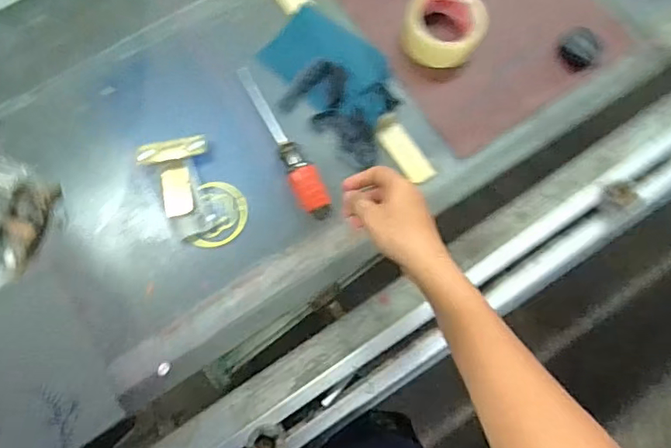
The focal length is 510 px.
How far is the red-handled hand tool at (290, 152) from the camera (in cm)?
64.4
